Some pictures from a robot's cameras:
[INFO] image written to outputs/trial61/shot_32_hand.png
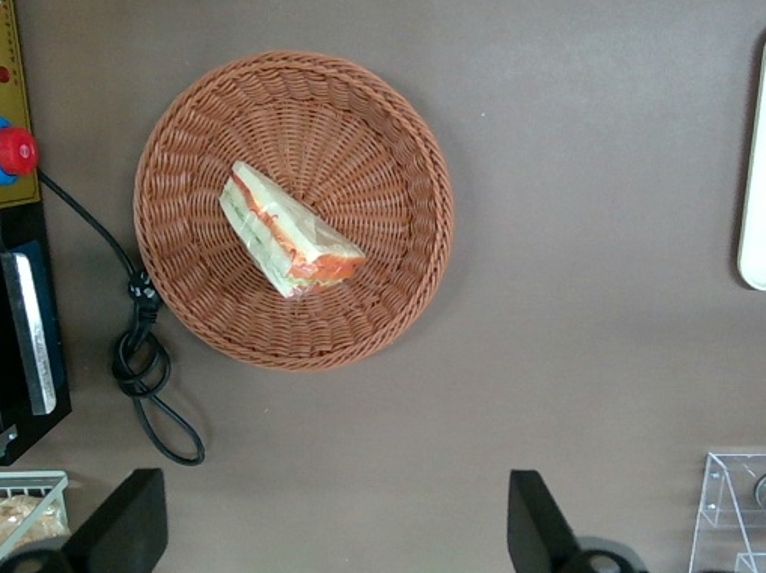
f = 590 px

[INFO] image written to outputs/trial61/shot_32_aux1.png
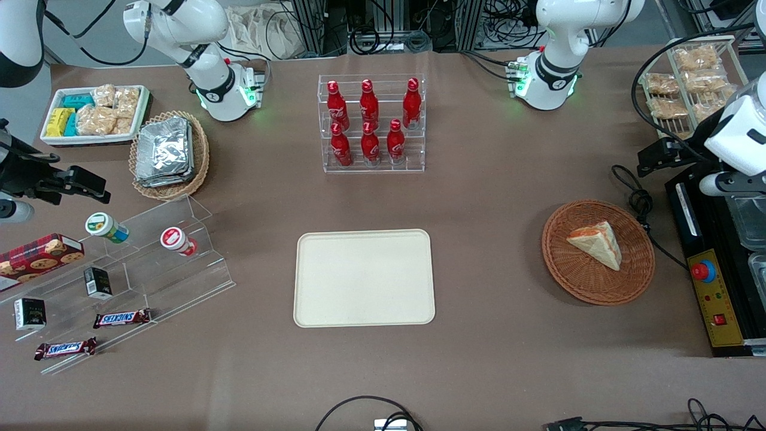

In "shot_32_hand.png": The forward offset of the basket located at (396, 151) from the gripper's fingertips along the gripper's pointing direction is 41.1 centimetres.
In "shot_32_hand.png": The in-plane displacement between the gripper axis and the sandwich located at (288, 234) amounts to 6.6 centimetres to the left and 4.6 centimetres up.
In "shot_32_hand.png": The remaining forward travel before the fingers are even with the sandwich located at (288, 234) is 33.3 centimetres.
